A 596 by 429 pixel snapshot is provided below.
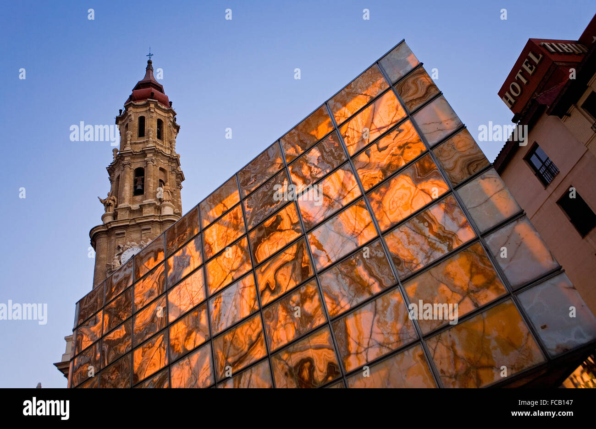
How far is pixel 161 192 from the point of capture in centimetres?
5738

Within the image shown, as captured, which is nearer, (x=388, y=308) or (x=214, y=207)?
(x=388, y=308)

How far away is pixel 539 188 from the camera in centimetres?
3244

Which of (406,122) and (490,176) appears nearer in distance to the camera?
(490,176)

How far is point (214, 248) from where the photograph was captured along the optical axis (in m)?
20.0

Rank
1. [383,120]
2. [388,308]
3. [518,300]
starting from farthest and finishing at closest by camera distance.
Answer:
[383,120] > [388,308] > [518,300]

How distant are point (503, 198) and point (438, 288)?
288 centimetres

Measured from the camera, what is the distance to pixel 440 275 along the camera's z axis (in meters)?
13.1

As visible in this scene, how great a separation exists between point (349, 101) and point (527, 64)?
79.8ft

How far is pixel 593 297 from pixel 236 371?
847 inches

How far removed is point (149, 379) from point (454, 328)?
12597mm

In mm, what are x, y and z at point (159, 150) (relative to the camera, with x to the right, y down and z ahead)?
(-17469, -8112, 63281)

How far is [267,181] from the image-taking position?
19.4 meters

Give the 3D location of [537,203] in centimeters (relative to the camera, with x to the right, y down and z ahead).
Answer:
(1559, -69, 3266)

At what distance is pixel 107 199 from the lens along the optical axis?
2245 inches

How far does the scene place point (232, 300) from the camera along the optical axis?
1797 centimetres

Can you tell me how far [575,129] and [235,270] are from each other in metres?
22.0

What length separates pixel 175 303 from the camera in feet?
66.2

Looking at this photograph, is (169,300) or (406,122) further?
(169,300)

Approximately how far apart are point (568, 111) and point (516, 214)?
808 inches

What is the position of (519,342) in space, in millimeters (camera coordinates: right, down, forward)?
(4960, 2872, 11203)

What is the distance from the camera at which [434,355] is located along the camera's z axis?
12375 millimetres

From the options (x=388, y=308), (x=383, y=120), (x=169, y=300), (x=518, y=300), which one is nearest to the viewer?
(x=518, y=300)
